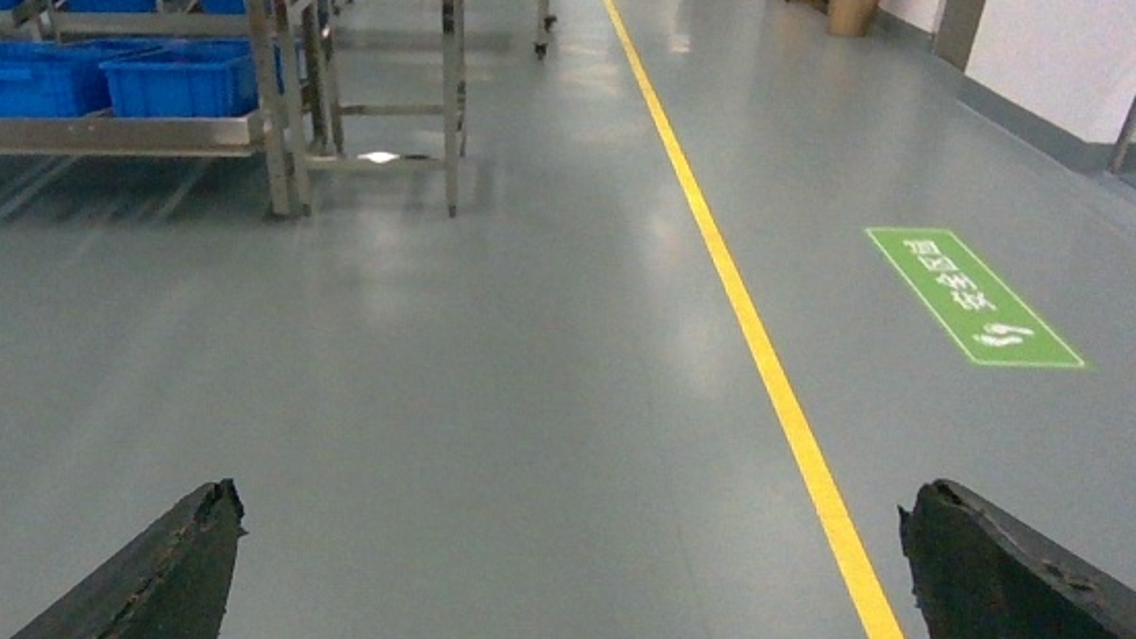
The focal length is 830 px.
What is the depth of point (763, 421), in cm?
174.0
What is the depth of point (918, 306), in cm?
217.6
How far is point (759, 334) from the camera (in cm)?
204.3
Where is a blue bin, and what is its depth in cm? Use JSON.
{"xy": [184, 79], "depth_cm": 228.8}
